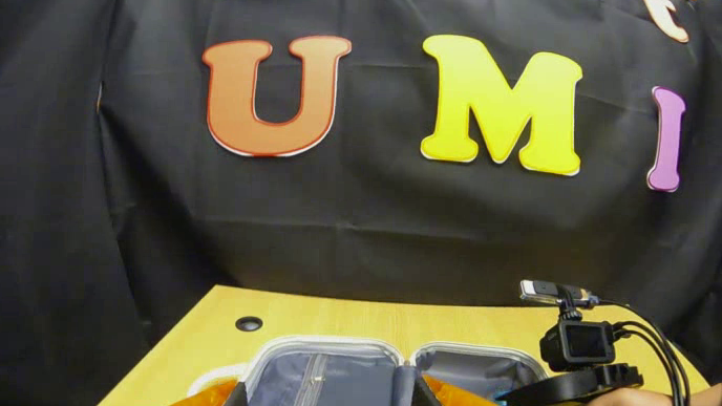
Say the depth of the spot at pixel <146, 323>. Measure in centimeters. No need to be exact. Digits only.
74

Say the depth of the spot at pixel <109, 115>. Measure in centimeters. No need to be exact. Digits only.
66

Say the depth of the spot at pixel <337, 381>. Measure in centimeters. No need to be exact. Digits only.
37

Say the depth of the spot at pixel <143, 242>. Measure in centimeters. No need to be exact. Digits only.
71

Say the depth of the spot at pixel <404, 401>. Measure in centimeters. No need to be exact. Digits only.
32

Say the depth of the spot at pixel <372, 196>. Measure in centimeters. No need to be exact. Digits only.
66

